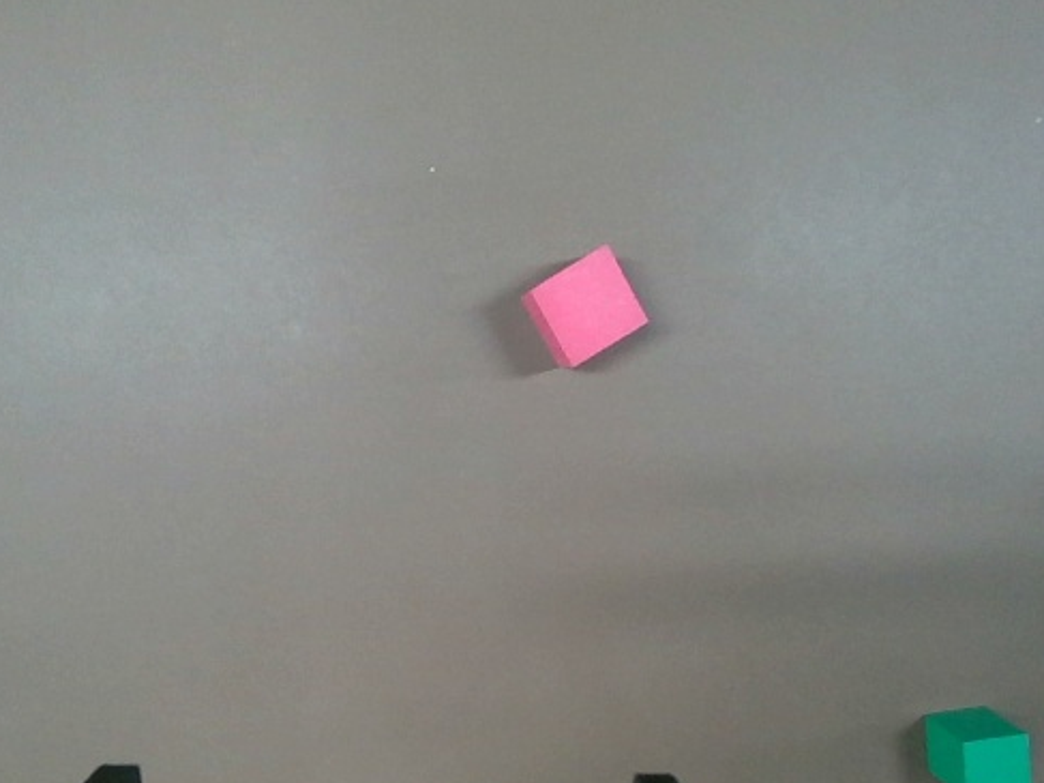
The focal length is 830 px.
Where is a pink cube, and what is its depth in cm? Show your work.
Pixel: (584, 309)
Edges: (542, 334), (627, 283)
Apparent size = √((627 − 542)² + (334 − 283)²) = 99 px
Physical size ≈ 6.5 cm
Depth = focal length × physical size / apparent size = 830 × 6.5 / 99 = 54.5 cm
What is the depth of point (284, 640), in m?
0.656
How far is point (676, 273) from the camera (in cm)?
60.8
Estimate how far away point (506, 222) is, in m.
0.602
